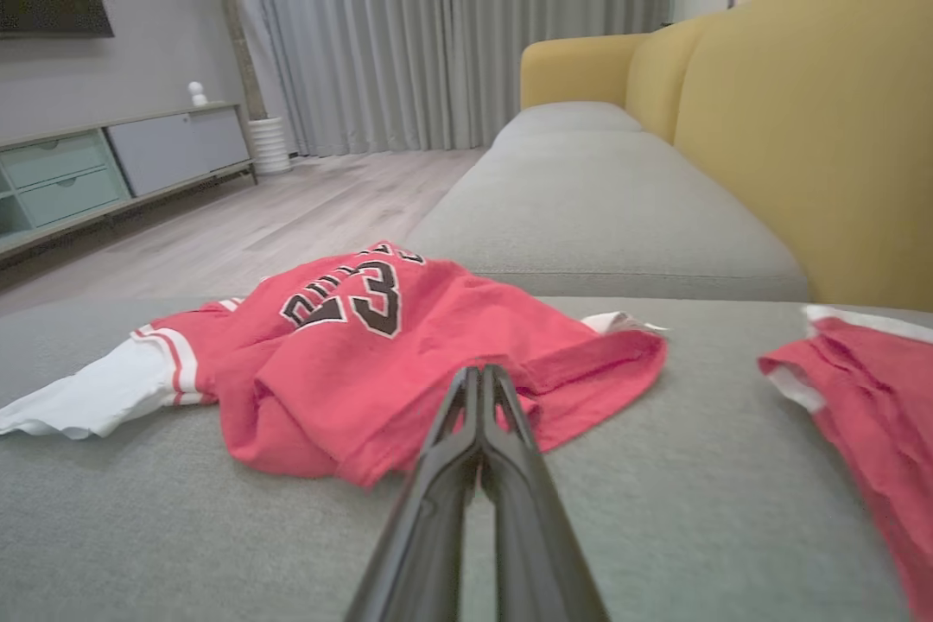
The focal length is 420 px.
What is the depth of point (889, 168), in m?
0.42
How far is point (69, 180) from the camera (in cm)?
170.1
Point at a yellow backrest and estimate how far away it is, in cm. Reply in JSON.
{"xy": [853, 111], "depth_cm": 47.4}
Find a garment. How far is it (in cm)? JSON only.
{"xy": [326, 357], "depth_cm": 24.3}
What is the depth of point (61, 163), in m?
1.66
